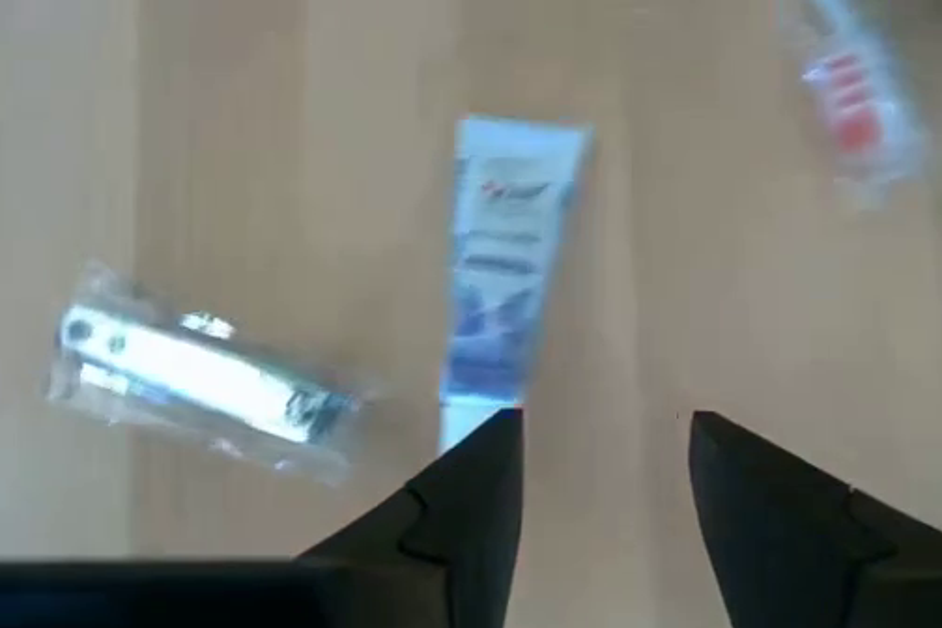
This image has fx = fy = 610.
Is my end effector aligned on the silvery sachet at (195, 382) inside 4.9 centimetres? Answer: No
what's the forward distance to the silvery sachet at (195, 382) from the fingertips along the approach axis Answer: Approx. 4.9 centimetres
